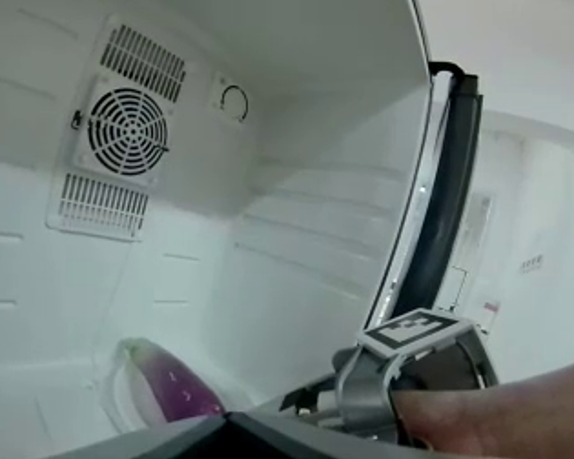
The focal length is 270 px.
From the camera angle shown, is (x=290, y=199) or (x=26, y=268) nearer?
(x=26, y=268)

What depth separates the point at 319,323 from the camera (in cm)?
30.1

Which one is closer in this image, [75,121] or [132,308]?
[75,121]

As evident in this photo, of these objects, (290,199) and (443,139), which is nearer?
(443,139)

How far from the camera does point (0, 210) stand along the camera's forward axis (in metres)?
0.148

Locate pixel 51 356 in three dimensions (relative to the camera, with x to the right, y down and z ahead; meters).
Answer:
(-0.232, 0.121, 0.190)

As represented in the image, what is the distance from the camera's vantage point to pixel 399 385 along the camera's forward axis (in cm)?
15.9

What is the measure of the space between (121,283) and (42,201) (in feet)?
0.393

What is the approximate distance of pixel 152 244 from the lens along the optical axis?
283 mm

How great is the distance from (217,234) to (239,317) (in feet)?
0.388

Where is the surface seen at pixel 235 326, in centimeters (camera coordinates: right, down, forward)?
(-6.6, 13.1, 35.1)

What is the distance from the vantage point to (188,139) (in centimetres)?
29.7

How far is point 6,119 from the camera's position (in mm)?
142

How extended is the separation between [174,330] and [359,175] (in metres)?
0.299

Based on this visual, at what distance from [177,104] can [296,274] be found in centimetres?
23.2

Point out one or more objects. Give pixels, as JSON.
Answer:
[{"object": "eggplant", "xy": [174, 383]}]

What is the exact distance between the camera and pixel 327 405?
0.160 m

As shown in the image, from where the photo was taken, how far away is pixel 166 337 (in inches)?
12.59
